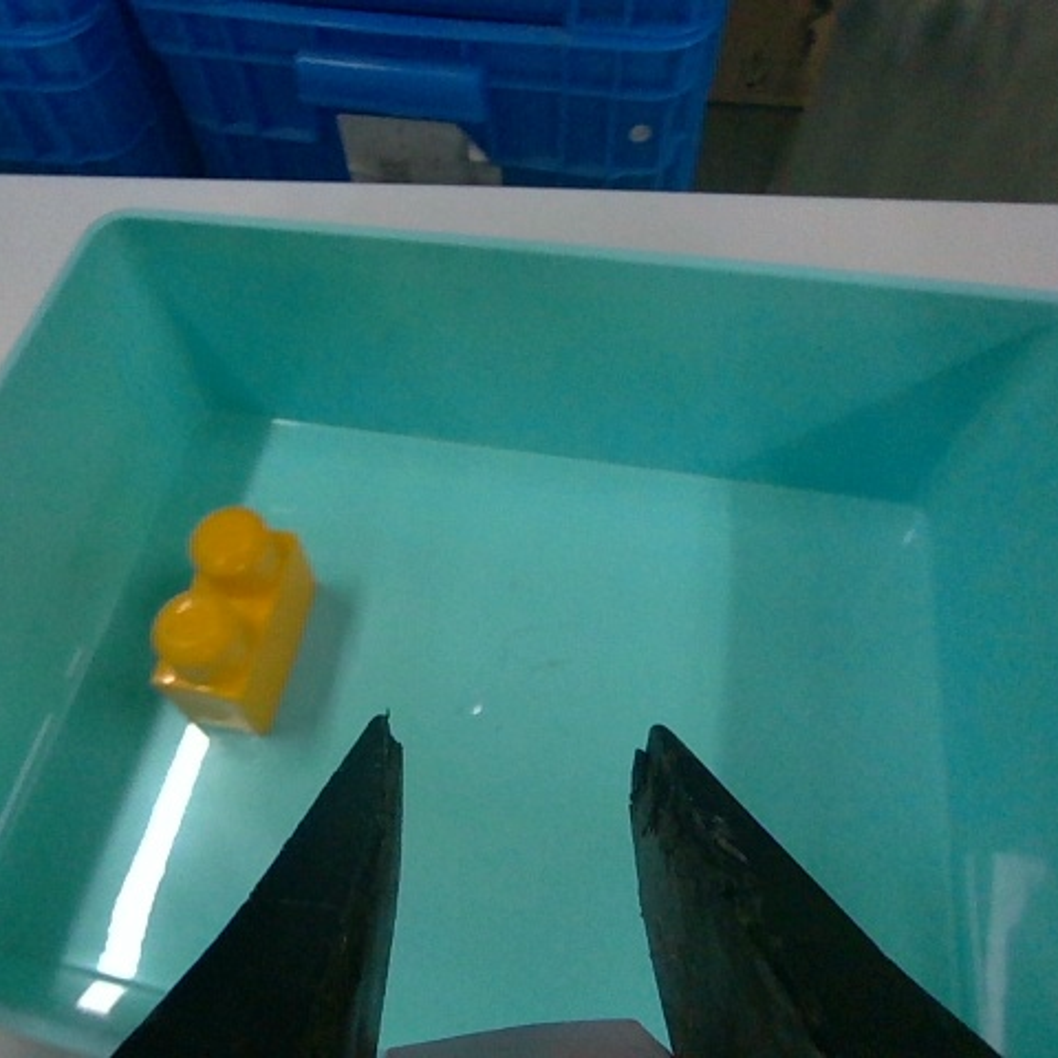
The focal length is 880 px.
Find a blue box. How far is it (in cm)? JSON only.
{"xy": [569, 109], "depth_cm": 45.3}
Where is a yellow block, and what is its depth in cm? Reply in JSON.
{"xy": [228, 638], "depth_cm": 26.0}
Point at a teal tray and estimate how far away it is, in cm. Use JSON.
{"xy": [796, 519], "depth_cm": 32.2}
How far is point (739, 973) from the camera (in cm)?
7.3
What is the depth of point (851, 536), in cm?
31.7
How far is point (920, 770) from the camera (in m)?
0.273
